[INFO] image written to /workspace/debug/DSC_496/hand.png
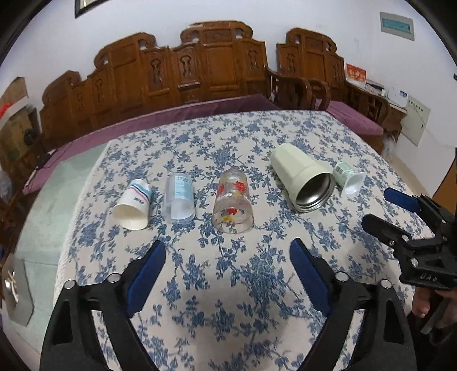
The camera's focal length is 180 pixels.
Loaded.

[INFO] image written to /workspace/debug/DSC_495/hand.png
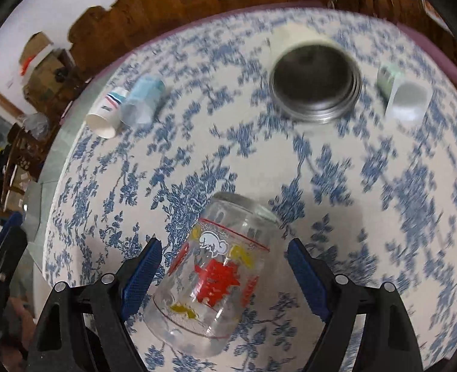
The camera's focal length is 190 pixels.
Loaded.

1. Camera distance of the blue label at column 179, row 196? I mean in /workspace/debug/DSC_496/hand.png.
280 mm
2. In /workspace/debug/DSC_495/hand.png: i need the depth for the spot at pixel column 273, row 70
131 mm
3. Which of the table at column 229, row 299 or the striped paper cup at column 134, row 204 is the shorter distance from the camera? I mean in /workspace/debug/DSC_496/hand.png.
The table
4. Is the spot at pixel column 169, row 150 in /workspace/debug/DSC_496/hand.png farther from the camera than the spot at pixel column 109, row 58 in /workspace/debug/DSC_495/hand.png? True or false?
False
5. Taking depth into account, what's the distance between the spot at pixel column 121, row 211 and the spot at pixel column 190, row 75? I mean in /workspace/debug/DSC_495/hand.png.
249 mm
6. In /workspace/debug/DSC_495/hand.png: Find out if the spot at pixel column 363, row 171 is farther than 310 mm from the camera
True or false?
False
